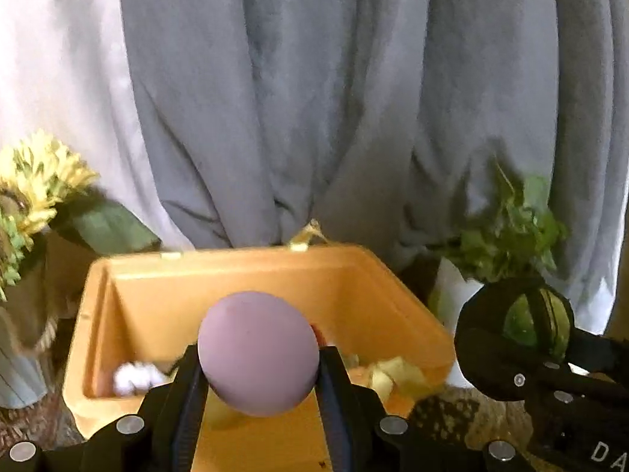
The width of the pink egg-shaped sponge seen at <257, 343> is 3.4 cm.
Given the orange bin seen at <146, 305> and the pink egg-shaped sponge seen at <257, 343>, the farther one from the lens is the orange bin.
